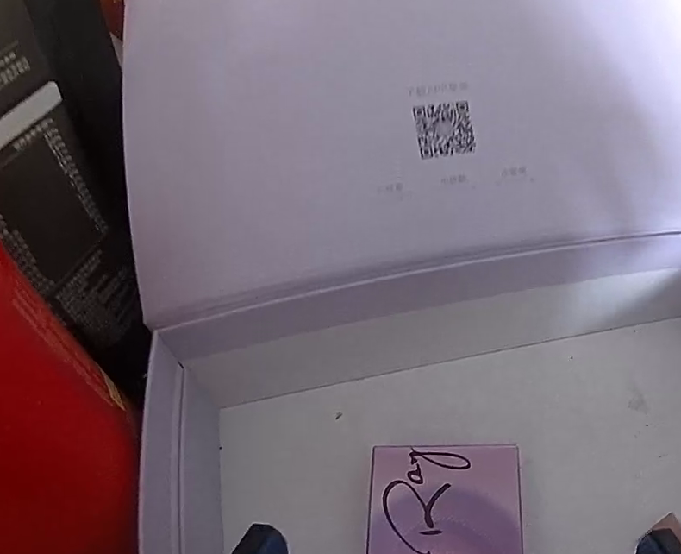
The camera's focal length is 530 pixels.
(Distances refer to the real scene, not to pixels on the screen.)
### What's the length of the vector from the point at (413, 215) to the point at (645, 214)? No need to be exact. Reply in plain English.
The straight-line distance between the point at (413, 215) and the point at (645, 214) is 8 cm.

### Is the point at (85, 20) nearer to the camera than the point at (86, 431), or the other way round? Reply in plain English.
Looking at the point at (86, 431) and the point at (85, 20), what sits nearer the lens is the point at (86, 431).

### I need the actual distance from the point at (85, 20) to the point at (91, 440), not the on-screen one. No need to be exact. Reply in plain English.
Taking depth into account, the point at (85, 20) and the point at (91, 440) are 14 cm apart.

